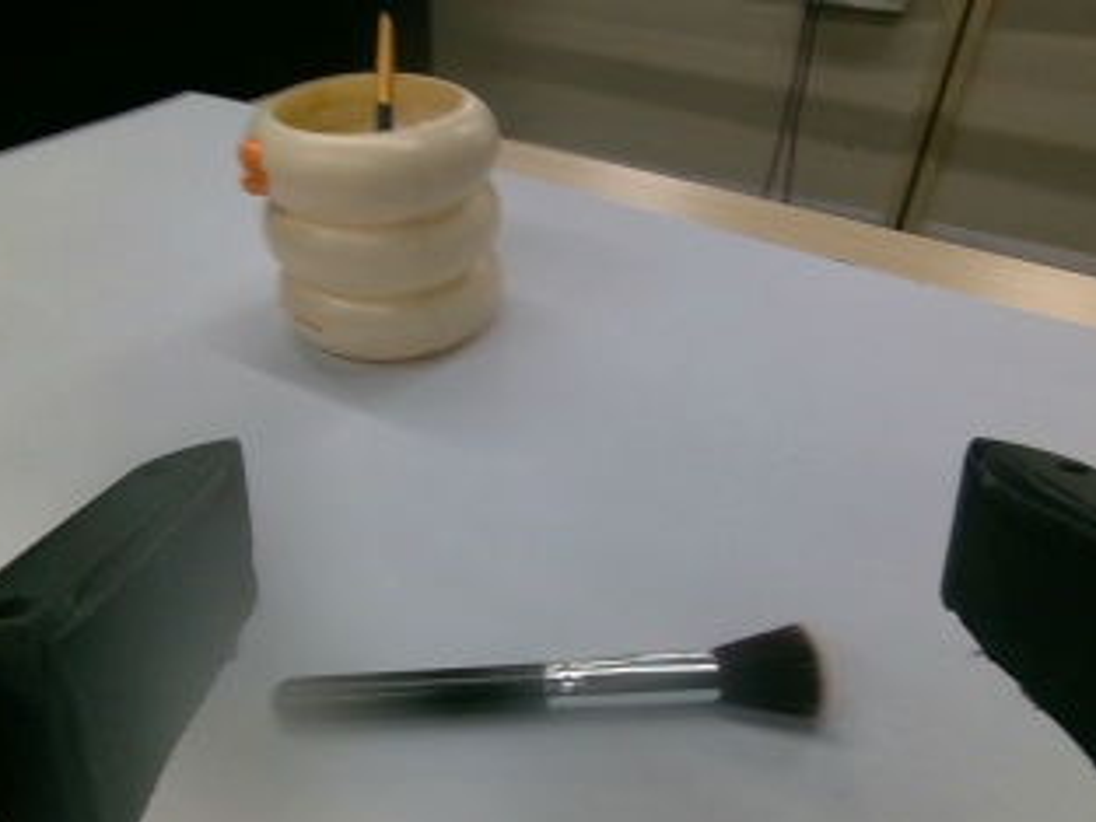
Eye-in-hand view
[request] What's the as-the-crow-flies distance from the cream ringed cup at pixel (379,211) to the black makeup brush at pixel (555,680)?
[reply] 17.9 centimetres
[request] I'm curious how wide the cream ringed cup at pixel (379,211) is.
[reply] 9.6 centimetres
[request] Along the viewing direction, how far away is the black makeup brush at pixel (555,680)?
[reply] 20.4 centimetres
